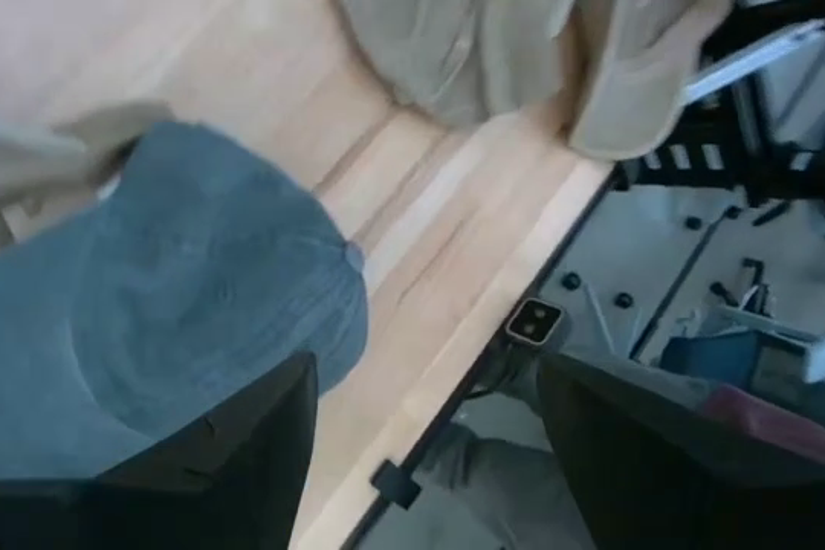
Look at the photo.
> Does a rightward nudge carry the grey hat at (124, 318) toward the centre or away from the centre of the image?
Toward the centre
> Turning the camera which way, right or left, would succeed in moving the grey hat toward the centre of the frame?
Left
